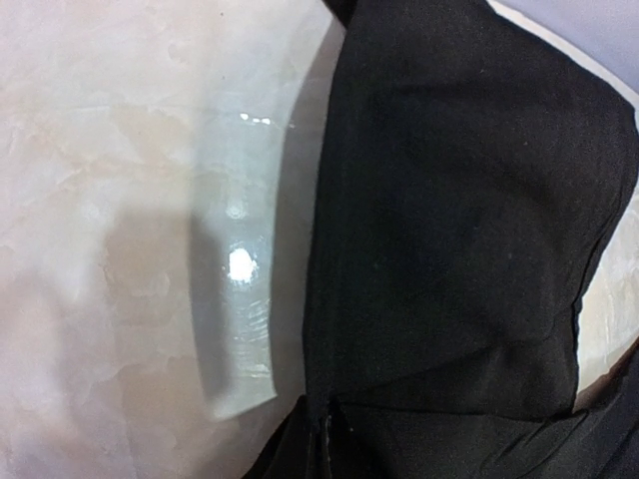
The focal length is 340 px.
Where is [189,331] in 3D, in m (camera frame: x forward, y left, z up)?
(0.088, 0.036, -0.027)

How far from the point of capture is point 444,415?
10.5 cm

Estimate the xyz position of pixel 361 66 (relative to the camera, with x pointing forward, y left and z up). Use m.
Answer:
(0.112, -0.016, 0.061)

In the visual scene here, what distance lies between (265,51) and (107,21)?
0.196 feet

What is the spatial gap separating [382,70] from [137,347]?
0.123 m

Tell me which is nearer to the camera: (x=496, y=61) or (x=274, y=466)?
(x=274, y=466)

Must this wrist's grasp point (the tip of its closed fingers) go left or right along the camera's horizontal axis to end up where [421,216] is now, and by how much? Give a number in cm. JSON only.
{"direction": "right", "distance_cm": 3.4}

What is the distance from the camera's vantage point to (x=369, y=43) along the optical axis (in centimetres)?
11.8

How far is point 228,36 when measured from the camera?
0.102 meters

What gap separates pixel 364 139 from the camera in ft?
0.348

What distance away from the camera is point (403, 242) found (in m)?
0.104

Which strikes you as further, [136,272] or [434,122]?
[434,122]

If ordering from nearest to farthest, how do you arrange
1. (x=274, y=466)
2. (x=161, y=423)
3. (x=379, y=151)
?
(x=274, y=466)
(x=161, y=423)
(x=379, y=151)

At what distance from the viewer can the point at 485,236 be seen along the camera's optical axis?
4.45 inches

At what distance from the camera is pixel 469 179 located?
0.380 feet

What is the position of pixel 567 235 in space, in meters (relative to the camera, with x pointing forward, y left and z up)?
(0.138, -0.125, 0.000)

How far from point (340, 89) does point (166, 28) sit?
6.6 cm

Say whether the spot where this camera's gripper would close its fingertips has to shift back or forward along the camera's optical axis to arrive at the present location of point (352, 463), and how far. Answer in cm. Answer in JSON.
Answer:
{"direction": "back", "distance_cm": 3.0}

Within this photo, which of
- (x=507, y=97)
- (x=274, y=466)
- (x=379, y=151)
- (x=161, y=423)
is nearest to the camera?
(x=274, y=466)

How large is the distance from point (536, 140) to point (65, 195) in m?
0.191

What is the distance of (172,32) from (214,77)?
25 mm

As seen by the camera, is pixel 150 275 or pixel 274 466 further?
pixel 150 275

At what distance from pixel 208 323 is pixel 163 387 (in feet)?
0.077

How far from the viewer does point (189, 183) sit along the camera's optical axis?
0.093 m

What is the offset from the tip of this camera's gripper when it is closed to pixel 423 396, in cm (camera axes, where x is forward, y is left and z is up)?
(1.0, -3.6, -0.2)

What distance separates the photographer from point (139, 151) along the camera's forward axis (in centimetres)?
8.9

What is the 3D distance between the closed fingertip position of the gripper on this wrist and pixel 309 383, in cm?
0.9
